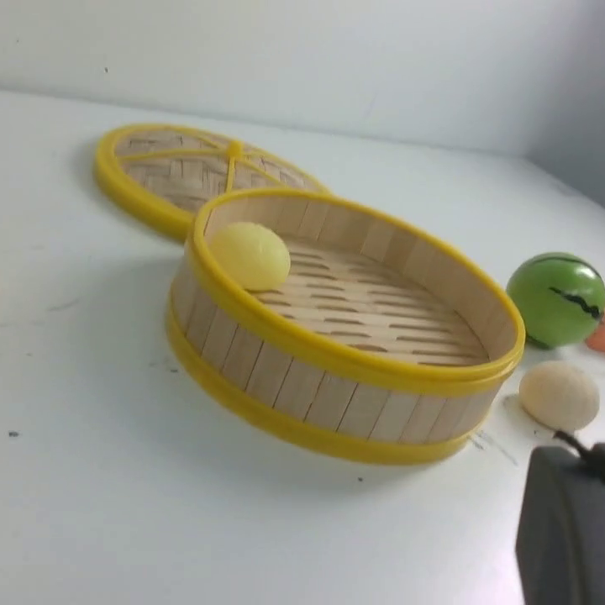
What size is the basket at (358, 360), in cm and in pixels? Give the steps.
Real size ≈ 19.7 cm
Edge pixels: (181, 264), (496, 393)
Size in the image = sqrt((496 - 181)^2 + (393 - 264)^2) = 340 px
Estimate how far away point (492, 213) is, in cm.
89.6
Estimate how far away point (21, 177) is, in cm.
59.0
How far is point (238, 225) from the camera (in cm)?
48.6
